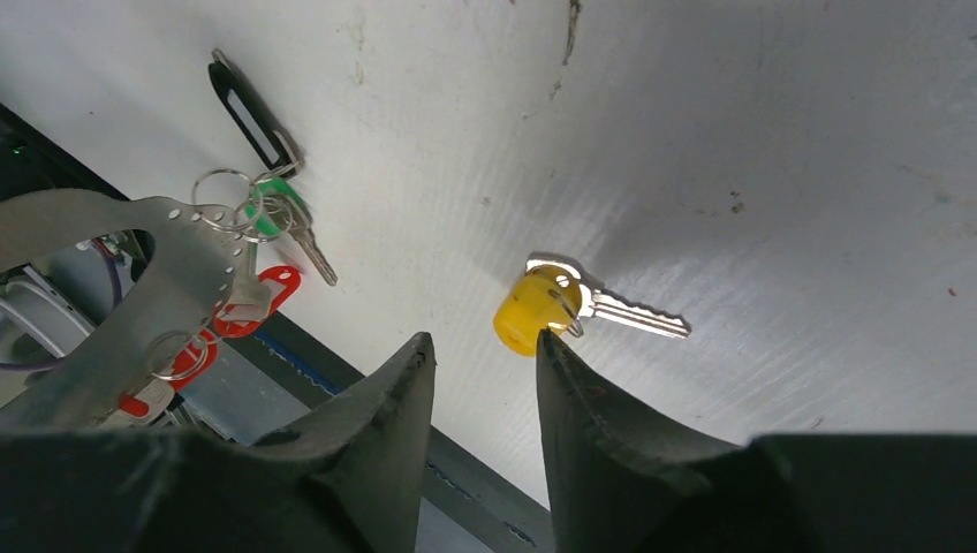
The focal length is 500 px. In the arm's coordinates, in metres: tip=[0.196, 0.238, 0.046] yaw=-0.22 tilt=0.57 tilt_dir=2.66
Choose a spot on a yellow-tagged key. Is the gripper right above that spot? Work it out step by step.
Yellow-tagged key: pixel (537, 304)
Where the gripper would land: (511, 308)
Gap right in the picture ≈ 0.007 m
Gap up in the picture ≈ 0.004 m
Picture right, in the arm's axes = (cos(yaw), sin(yaw)) = (cos(-0.22), sin(-0.22)) = (0.976, -0.218)
Picture up, in the arm's axes = (-sin(yaw), cos(yaw)) = (0.218, 0.976)
Move = gap right × picture right + gap up × picture up = 0.007 × (0.976, -0.218) + 0.004 × (0.218, 0.976) = (0.008, 0.002) m
Goal = tip + move = (0.196, 0.238) + (0.008, 0.002) = (0.204, 0.240) m
Distance to move = √(0.008² + 0.002²) = 0.008 m
Lined up (within 0.02 m)? 0.008 < 0.02, so yes
